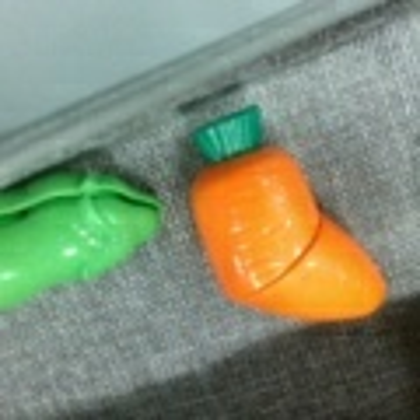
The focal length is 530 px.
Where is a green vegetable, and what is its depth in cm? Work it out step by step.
Position in the image: (71, 232)
Endpoints: (51, 176), (88, 278)
Size in pixels = sqrt((88 - 51)**2 + (278 - 176)**2) = 109 px
Real size ~ 3.0 cm
Depth = focal length * real size / size in pixels = 530 * 3.0 / 109 = 14.6 cm
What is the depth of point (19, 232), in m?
0.143
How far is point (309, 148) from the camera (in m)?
0.166
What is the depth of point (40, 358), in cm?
18.4
